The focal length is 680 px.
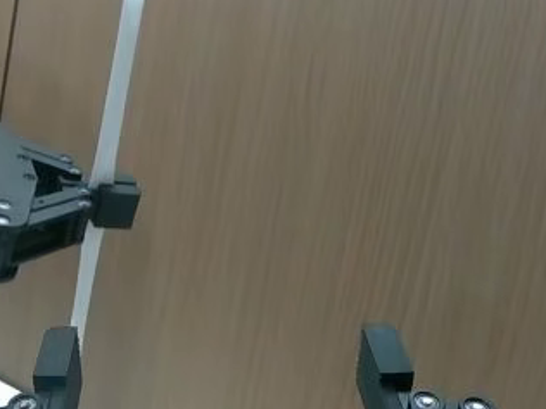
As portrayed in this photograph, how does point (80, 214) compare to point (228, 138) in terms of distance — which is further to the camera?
point (228, 138)

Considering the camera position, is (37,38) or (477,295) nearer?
(477,295)

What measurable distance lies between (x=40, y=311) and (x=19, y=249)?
43.9 cm

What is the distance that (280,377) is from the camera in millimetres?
537

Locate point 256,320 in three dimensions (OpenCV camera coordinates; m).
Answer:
(-0.014, 0.092, 0.545)

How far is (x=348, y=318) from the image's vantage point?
513 mm

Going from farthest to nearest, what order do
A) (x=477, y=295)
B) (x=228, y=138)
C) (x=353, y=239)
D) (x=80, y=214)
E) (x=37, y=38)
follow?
(x=37, y=38), (x=228, y=138), (x=353, y=239), (x=477, y=295), (x=80, y=214)

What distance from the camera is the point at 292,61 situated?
0.526 meters

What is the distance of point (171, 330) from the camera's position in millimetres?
581

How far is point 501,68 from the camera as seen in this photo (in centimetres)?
46.3

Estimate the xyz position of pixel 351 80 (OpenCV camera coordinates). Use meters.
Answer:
(0.056, -0.091, 0.507)

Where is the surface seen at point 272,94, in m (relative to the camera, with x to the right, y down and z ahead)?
(-0.002, -0.087, 0.535)

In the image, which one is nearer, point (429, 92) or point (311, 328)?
point (429, 92)

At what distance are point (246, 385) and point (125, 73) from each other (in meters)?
0.350

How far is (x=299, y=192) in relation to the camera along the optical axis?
20.75 inches

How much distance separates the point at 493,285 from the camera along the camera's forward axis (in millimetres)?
470

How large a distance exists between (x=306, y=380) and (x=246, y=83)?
9.30 inches

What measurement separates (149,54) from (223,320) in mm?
238

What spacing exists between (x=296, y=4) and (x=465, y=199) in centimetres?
19.2

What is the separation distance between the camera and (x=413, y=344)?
49.4 cm

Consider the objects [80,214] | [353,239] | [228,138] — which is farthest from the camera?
[228,138]

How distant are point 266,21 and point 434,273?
0.748 ft

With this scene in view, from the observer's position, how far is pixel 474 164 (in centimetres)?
47.2
